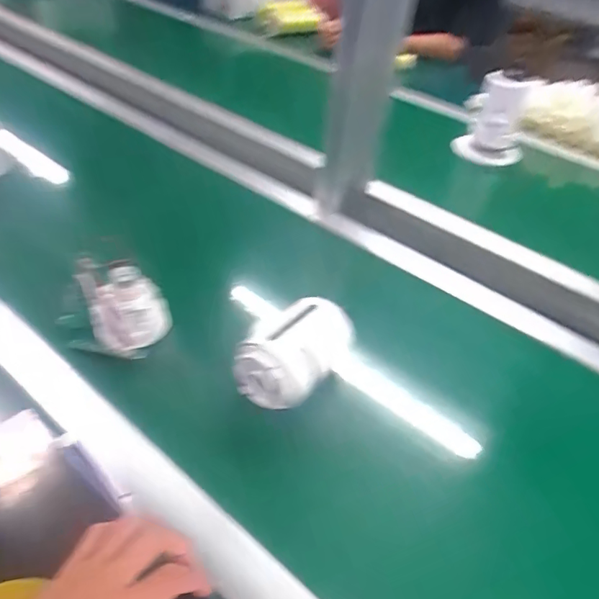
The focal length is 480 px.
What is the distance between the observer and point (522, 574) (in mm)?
501

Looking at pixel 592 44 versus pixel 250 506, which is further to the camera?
pixel 592 44

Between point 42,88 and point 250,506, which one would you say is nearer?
point 250,506

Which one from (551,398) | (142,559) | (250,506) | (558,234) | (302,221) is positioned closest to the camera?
(142,559)

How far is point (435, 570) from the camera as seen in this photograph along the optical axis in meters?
0.508

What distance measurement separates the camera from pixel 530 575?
49.9 cm

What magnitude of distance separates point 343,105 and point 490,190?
0.502 m

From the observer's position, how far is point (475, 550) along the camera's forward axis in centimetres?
51.6

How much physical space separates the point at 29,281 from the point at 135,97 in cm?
77.4

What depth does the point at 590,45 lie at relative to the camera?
2.213m

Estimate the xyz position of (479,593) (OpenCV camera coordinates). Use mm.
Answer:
(186, 304, 498)

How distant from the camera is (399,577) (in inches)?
19.73

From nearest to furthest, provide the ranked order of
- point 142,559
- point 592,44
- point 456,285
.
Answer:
point 142,559 → point 456,285 → point 592,44

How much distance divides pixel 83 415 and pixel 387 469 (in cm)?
30.6

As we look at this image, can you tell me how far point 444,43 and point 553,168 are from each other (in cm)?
44.5

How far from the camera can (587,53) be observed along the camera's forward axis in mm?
2240

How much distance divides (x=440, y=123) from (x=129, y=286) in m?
0.664

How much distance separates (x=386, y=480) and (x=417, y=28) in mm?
966

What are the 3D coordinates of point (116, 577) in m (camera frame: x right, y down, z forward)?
(-0.122, 0.186, 0.323)

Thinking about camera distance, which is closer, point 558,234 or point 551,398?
point 551,398

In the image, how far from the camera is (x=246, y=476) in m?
0.509

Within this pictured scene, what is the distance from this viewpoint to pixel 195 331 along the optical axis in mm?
595

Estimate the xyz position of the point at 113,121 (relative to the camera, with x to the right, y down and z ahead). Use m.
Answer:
(-0.362, -0.347, 0.940)
